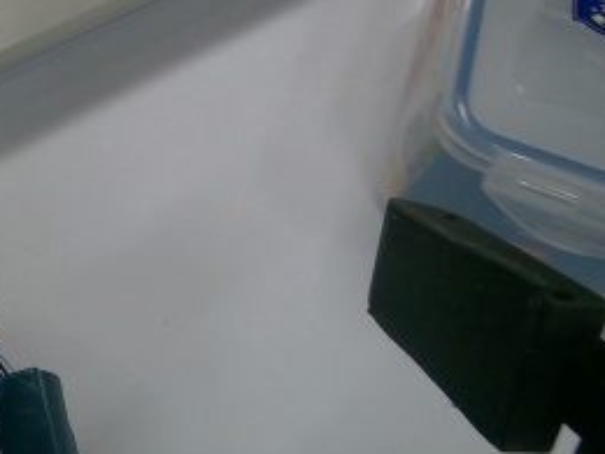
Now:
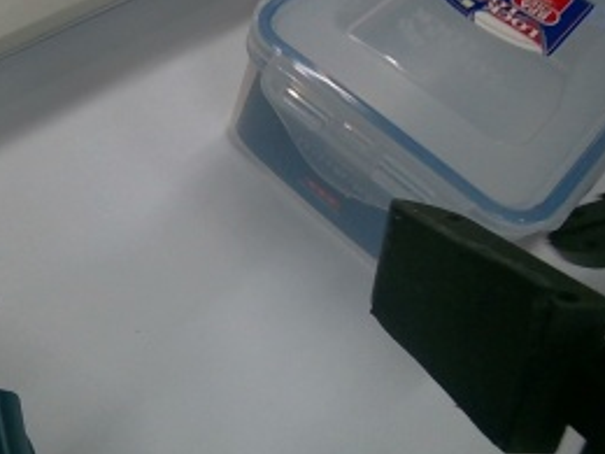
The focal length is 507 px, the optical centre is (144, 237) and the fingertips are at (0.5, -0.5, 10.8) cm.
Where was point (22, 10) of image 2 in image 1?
[50, 10]
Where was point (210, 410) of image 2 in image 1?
[234, 399]
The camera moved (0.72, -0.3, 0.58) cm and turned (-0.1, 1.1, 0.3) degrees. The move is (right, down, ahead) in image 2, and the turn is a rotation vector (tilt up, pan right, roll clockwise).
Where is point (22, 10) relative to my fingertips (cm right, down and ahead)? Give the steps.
Same point in image 1: (50, 10)
Lens distortion: small
Corrected for the turn = (50, 10) rotated by (0.1, -1.1, -0.3) degrees = (39, 9)
Parallax in x = 39 - 22 = 17 px
Pixels from centre = 39 - 144 = -105 px
Depth = (focal length · move right - pixels from centre · move ahead) / parallax = (507 · 0.72 - (-105) · 0.58) / 17 = (365.04 - (-60.9)) / 17 = 425.94 / 17 = 25.1 cm
Right of the camera = (x - centre x) · depth / focal length = (22 - 144) · 25.1 / 507 = -6.0 cm
Down from the camera = (y - centre y) · depth / focal length = (10 - 237) · 25.1 / 507 = -11.2 cm
From the fingertips = (right, down, depth) - fingertips = (-6.0, -11.2, 25.1) - (0.5, -0.5, 10.8) = (-6.5, -10.7, 14.3) cm
If I closed now, would that point be between the fingertips? no
